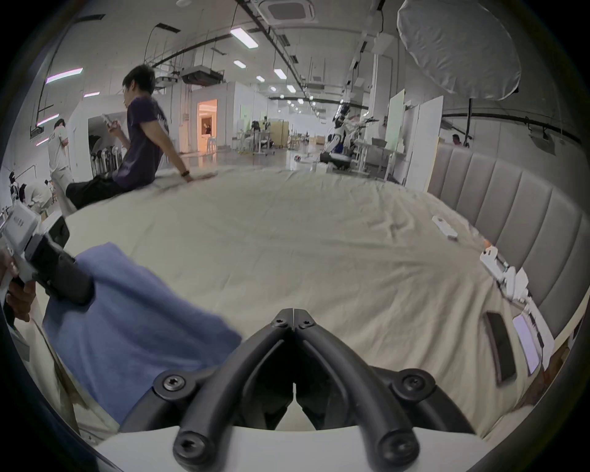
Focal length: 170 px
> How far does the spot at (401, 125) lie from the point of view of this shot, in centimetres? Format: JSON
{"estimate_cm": 274.8}
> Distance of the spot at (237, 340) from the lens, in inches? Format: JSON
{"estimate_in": 6.7}
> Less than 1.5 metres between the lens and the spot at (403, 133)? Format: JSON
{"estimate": false}
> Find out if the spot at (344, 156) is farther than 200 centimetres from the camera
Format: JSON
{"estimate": true}
